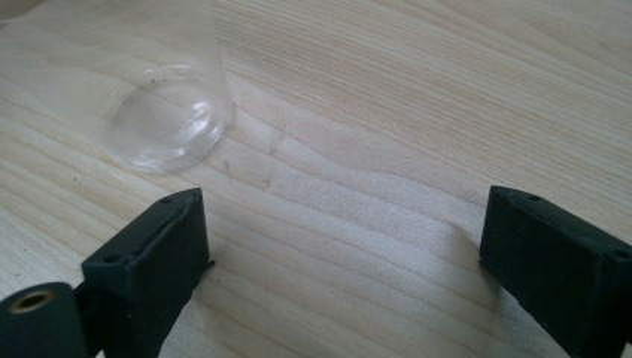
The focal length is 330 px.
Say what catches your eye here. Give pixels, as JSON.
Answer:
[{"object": "clear plastic cup", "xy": [167, 112]}]

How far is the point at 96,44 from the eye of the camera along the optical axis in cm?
14.5

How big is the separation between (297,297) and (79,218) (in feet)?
0.249

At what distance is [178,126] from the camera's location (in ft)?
0.401

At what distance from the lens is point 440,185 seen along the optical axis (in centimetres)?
11.1

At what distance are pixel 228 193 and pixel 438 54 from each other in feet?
0.354

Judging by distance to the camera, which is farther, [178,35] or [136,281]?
[178,35]

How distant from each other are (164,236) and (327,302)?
5.1 centimetres

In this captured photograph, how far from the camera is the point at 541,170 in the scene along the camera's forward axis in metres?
0.114

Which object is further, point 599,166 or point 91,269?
point 599,166

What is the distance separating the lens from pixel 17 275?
96 millimetres

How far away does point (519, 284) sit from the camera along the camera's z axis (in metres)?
0.073

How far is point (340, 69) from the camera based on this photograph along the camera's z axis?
0.138 metres

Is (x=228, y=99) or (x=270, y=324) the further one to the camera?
(x=228, y=99)

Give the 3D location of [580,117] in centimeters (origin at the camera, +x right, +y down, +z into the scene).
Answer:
(10.4, -2.4, 12.6)

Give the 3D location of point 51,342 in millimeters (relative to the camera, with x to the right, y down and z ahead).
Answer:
(-38, 23, 46)

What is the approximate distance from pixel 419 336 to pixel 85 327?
0.256 feet

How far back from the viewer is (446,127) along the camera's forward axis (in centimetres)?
12.3
